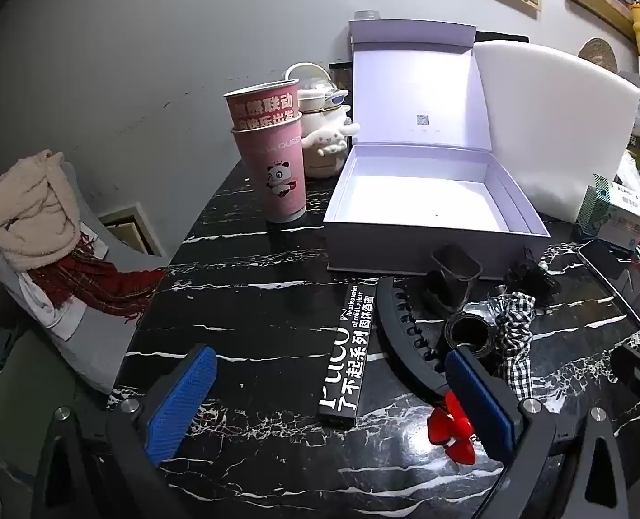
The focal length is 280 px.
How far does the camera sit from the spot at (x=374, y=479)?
About 13.3 cm.
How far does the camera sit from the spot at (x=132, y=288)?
About 70.6 cm.
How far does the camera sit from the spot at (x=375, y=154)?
About 40.7 cm.
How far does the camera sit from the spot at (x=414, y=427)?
About 15.6 cm.
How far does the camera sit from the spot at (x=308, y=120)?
About 37.8 cm.
